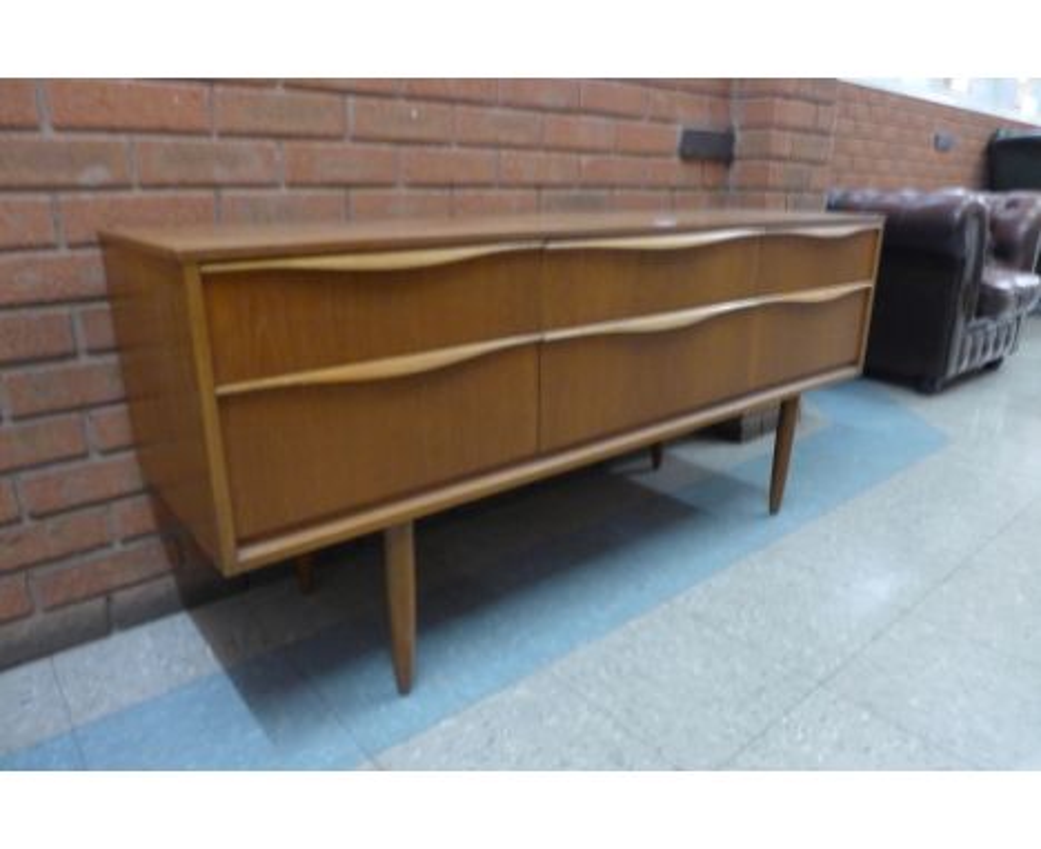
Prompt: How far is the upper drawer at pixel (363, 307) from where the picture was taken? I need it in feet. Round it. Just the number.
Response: 4

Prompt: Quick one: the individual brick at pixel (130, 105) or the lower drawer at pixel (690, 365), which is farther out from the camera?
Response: lower drawer

